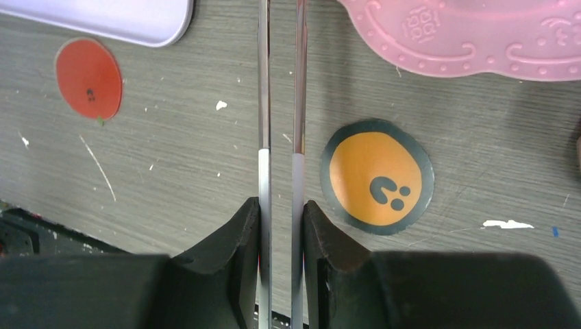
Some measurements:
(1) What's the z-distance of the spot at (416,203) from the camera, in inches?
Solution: 9in or so.
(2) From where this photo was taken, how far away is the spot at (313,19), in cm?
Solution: About 21cm from the camera.
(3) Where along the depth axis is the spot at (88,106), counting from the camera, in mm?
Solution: Approximately 303mm.
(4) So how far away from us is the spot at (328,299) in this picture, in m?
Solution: Around 0.06m.
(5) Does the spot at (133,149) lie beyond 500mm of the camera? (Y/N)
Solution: N.
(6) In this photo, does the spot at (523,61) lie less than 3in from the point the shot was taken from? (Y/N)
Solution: N.
